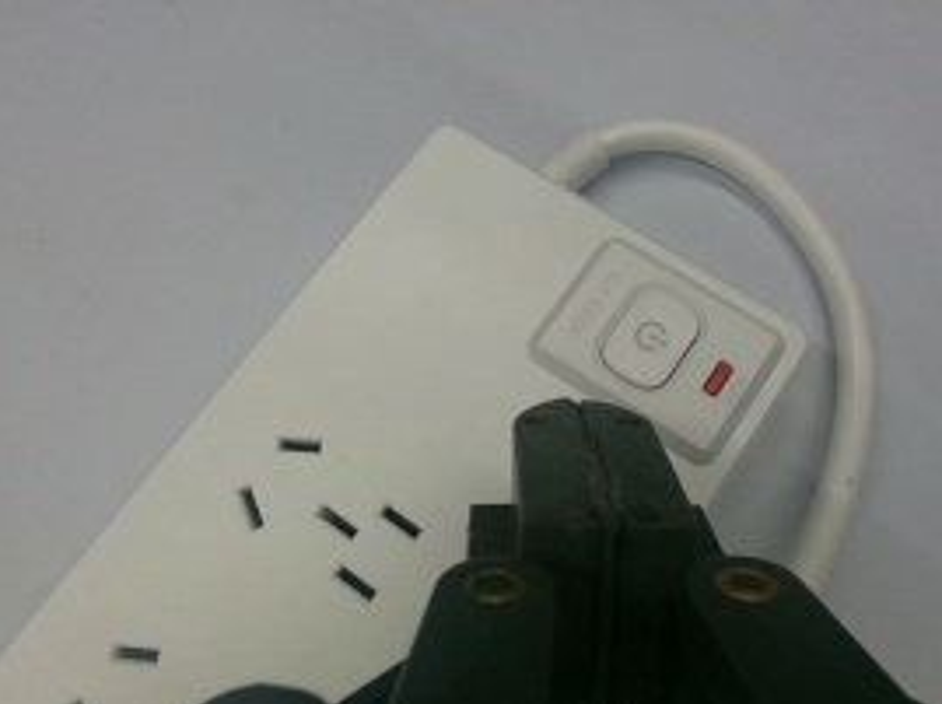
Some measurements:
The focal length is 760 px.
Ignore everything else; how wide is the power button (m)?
0.013m
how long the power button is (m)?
0.018m
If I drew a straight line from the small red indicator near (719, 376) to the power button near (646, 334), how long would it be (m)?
0.015m
